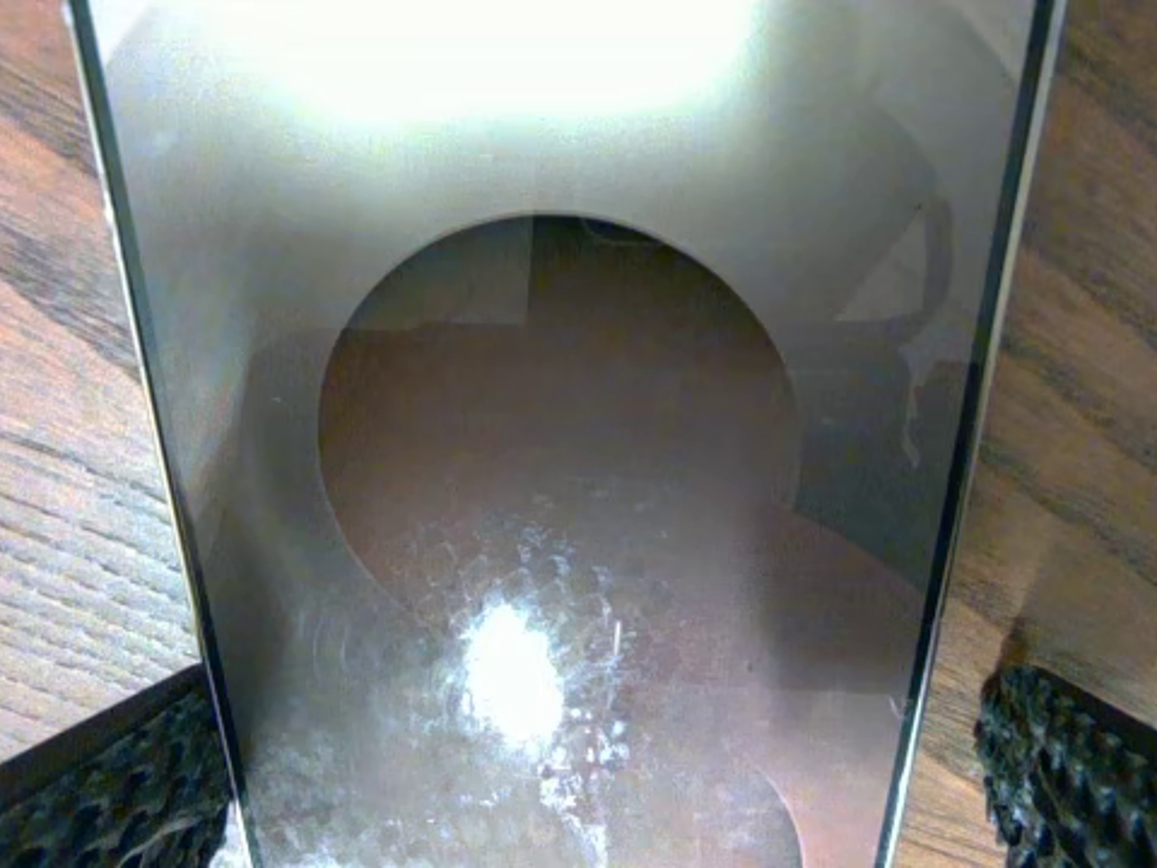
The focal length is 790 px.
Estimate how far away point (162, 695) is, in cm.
8.3
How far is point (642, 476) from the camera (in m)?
0.08
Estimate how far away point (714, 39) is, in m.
0.07
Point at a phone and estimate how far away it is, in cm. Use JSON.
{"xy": [570, 254], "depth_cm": 7.3}
